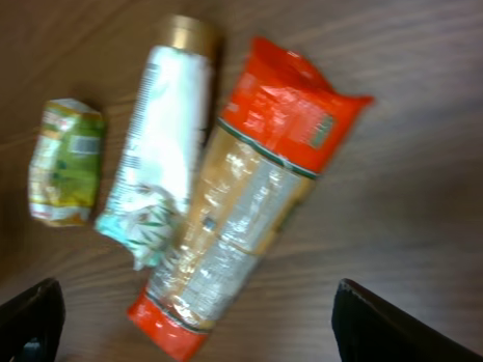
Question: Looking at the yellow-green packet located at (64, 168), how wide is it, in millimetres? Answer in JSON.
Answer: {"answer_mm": 69}

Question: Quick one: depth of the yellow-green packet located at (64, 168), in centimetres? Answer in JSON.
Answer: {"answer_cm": 35.8}

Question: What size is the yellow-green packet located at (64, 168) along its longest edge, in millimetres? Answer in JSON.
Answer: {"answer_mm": 135}

